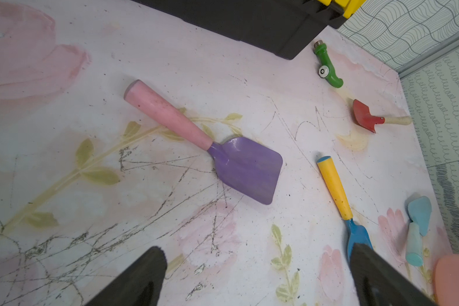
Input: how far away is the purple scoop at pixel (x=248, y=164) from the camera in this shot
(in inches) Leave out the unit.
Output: 10.5
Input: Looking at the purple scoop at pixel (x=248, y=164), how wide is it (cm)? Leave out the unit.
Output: 6.7
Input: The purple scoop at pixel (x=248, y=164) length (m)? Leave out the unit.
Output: 0.099
